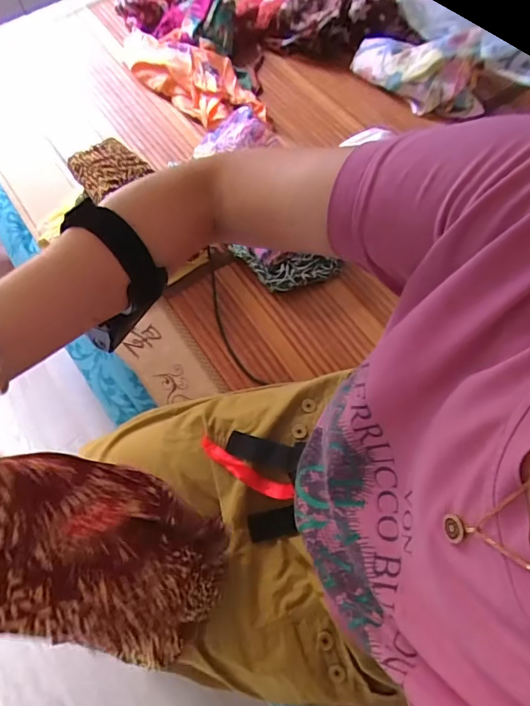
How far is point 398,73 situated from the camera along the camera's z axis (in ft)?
3.133

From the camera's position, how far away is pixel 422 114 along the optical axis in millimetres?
966

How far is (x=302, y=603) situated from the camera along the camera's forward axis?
51.2cm

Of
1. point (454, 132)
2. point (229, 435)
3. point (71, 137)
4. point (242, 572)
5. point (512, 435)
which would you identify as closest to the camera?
point (512, 435)

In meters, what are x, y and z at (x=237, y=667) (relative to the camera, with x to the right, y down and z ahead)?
(-0.031, 0.357, 0.519)

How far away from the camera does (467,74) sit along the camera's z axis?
3.079 feet

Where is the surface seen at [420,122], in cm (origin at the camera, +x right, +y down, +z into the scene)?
(34.5, -51.1, 101.5)

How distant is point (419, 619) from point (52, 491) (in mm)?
242

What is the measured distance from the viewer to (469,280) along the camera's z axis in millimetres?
230

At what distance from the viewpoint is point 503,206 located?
0.213m

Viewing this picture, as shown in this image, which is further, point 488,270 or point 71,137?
point 71,137

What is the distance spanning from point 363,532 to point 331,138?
0.860m

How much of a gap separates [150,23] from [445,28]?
0.701 m

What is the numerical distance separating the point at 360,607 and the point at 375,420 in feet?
0.440

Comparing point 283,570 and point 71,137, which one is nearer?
point 283,570

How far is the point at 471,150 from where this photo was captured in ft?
0.750

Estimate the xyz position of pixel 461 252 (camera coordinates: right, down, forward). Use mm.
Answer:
(100, -51, 233)

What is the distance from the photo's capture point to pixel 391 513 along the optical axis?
1.027ft

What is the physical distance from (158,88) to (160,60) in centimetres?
5.8

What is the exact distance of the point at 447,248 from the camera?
0.777ft

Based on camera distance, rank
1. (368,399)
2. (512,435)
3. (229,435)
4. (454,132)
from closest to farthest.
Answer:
(512,435) < (454,132) < (368,399) < (229,435)

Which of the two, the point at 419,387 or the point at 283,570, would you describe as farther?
the point at 283,570

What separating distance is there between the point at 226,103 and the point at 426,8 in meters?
0.608
